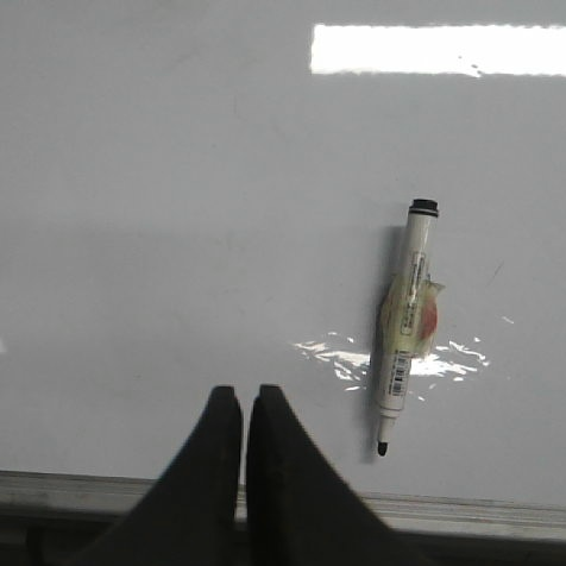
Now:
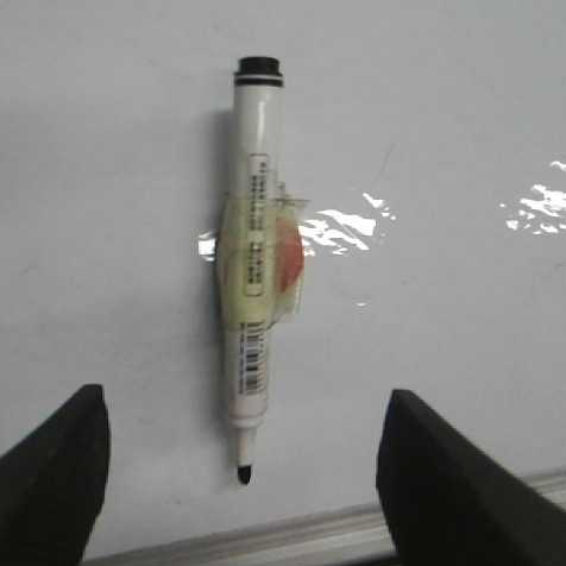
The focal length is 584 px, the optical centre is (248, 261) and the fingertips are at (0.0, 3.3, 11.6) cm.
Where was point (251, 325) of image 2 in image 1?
[401, 352]
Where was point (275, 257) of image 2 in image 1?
[421, 315]
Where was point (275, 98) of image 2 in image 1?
[433, 223]
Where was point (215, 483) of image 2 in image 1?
[360, 456]
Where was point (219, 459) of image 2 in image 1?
[364, 441]
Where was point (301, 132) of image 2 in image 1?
[443, 246]
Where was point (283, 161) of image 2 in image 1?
[430, 261]
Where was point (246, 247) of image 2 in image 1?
[405, 305]
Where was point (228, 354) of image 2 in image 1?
[383, 369]
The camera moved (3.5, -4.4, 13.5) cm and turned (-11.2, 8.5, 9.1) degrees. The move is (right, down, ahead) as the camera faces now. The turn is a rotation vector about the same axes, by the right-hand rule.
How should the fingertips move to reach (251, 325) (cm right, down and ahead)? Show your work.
Same point in image 1: (401, 352)
Lens distortion: small
Without the rotation = (401, 352) rotated by (11.2, -8.5, -9.1) degrees = (314, 219)
Shift in y = 219 - 325 = -106 px
Pixels from centre = 219 - 261 = -42 px
Depth = (focal length * move down - pixels from centre * move ahead) / shift = (584 * (-4.4) - (-42) * 13.5) / (-106) = (-2569.6 - (-567)) / (-106) = -2002.6 / (-106) = 18.9 cm
Right of the camera = (x - centre x) * depth / focal length = (251 - 248) * 18.9 / 584 = 0.1 cm
Down from the camera = (y - centre y) * depth / focal length = (325 - 261) * 18.9 / 584 = 2.1 cm
From the fingertips = (right, down, depth) - fingertips = (0.1, 2.1, 18.9) - (0.0, 3.3, 11.6) = (0.1, -1.2, 7.3) cm
If I closed now, would that point be between the fingertips? no
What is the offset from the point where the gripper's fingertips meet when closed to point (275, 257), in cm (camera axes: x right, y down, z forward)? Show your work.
Same point in image 1: (421, 315)
Lens distortion: small
Without the rotation = (421, 315) rotated by (11.2, -8.5, -9.1) degrees = (328, 180)
Shift in y = 180 - 257 = -77 px
Pixels from centre = 180 - 261 = -81 px
Depth = (focal length * move down - pixels from centre * move ahead) / shift = (584 * (-4.4) - (-81) * 13.5) / (-77) = (-2569.6 - (-1093.5)) / (-77) = -1476.1 / (-77) = 19.2 cm
Right of the camera = (x - centre x) * depth / focal length = (275 - 248) * 19.2 / 584 = 0.9 cm
Down from the camera = (y - centre y) * depth / focal length = (257 - 261) * 19.2 / 584 = -0.1 cm
From the fingertips = (right, down, depth) - fingertips = (0.9, -0.1, 19.2) - (0.0, 3.3, 11.6) = (0.9, -3.4, 7.6) cm
If I closed now, would that point be between the fingertips? no
